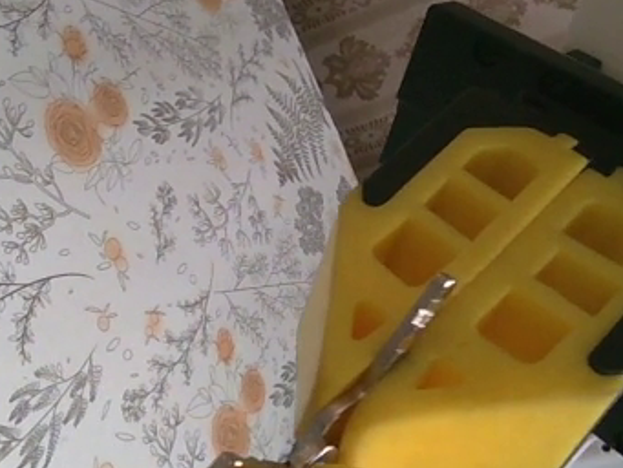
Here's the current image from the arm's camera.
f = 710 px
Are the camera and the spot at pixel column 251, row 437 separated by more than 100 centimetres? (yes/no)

No.

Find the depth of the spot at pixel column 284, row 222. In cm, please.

Roughly 56.1 centimetres.

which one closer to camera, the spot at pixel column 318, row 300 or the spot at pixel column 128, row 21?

The spot at pixel column 318, row 300.

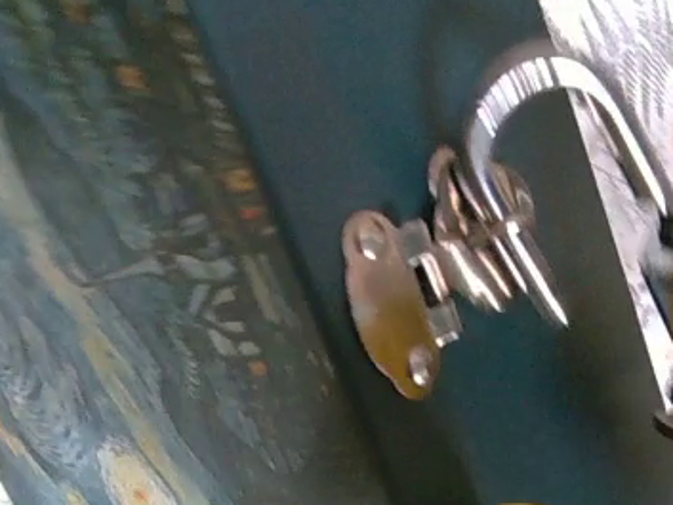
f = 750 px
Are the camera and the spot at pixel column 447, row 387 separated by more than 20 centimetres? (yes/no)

No.

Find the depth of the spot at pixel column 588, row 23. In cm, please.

Roughly 40.2 centimetres.

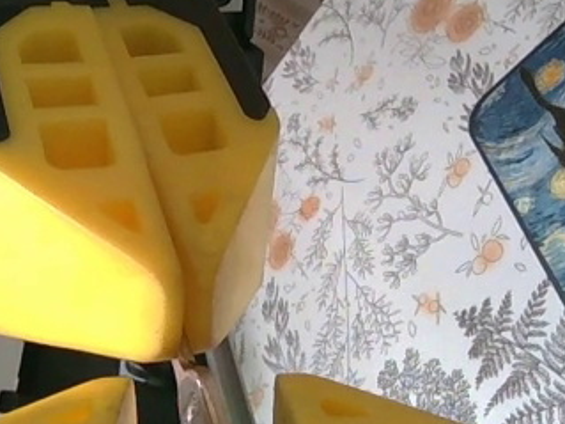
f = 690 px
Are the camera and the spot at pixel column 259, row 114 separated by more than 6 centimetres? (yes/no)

Yes.

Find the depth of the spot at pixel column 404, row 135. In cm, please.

Roughly 45.3 centimetres.

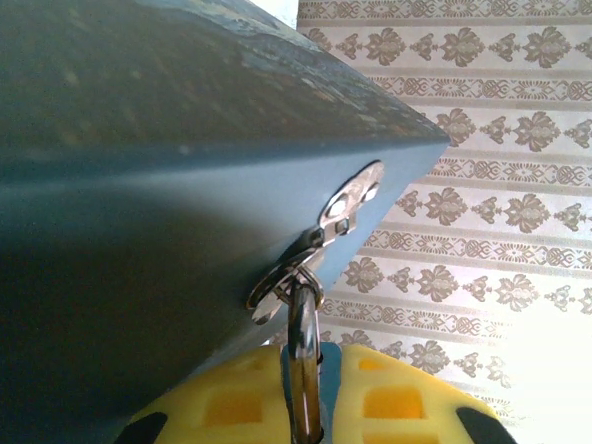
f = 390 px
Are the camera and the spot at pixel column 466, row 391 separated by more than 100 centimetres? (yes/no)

No.

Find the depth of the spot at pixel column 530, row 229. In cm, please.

Roughly 66.2 centimetres.

